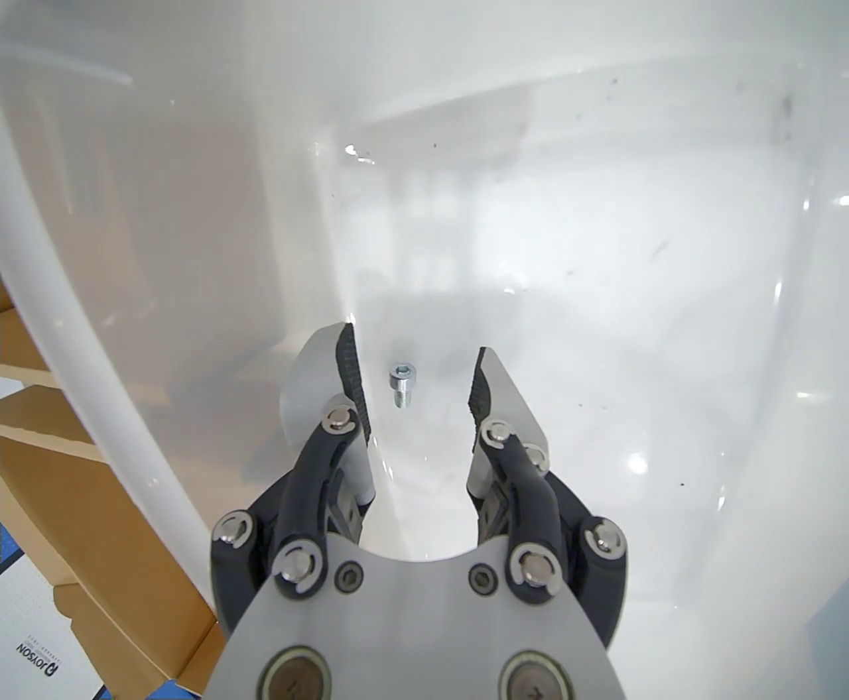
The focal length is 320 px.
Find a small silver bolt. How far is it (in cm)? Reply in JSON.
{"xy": [401, 386], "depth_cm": 15.1}
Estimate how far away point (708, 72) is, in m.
0.087
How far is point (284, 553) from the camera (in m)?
0.060
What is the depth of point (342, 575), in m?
0.060
